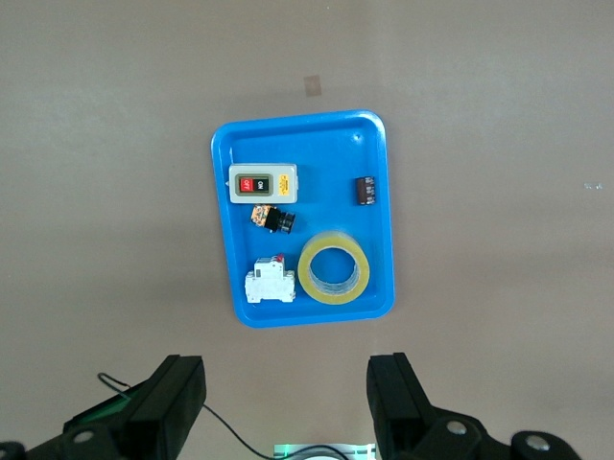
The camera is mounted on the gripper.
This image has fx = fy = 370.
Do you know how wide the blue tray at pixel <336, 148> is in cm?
Roughly 26.4 centimeters.
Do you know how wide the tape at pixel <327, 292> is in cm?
Roughly 10.9 centimeters.
